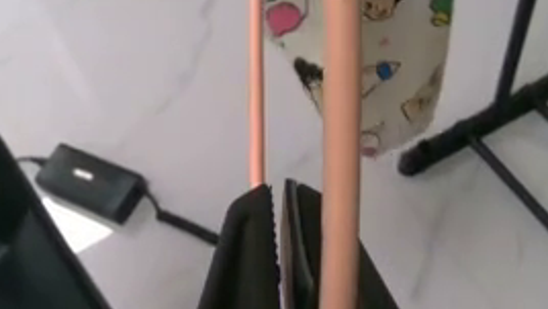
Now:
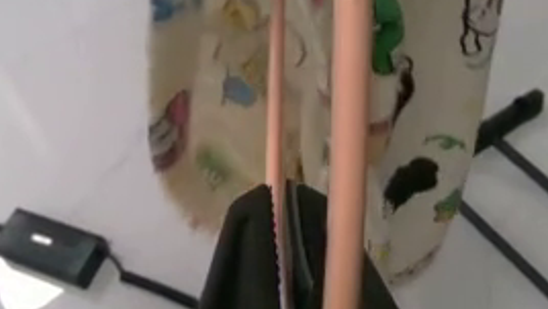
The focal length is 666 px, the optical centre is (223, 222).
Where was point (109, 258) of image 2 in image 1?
[146, 197]
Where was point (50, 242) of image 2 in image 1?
[91, 177]
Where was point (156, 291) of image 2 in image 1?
[188, 230]
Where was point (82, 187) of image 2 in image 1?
[125, 127]
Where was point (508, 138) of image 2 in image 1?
out of view
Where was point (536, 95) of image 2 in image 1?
out of view
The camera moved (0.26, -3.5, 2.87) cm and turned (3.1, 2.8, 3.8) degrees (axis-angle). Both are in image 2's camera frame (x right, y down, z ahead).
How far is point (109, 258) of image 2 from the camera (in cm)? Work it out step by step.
In image 1: (146, 197)
Lens distortion: small
Corrected for the turn = (146, 197) rotated by (-3.1, -2.8, -3.8) degrees = (113, 239)
Parallax in y = 239 − 258 = -19 px
Pixels from centre = 239 − 222 = 17 px
Depth = (focal length × move down − pixels from centre × move ahead) ÷ parallax = (666 × (-3.5) − 17 × 2.87) ÷ (-19) = (-2331 − 48.79) ÷ (-19) = -2379.79 ÷ (-19) = 125.3 cm
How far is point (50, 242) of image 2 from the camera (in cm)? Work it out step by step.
In image 1: (91, 177)
Lens distortion: small
Corrected for the turn = (91, 177) rotated by (-3.1, -2.8, -3.8) degrees = (56, 223)
Parallax in y = 223 − 242 = -19 px
Pixels from centre = 223 − 222 = 1 px
Depth = (focal length × move down − pixels from centre × move ahead) ÷ parallax = (666 × (-3.5) − 1 × 2.87) ÷ (-19) = (-2331 − 2.87) ÷ (-19) = -2333.87 ÷ (-19) = 122.8 cm
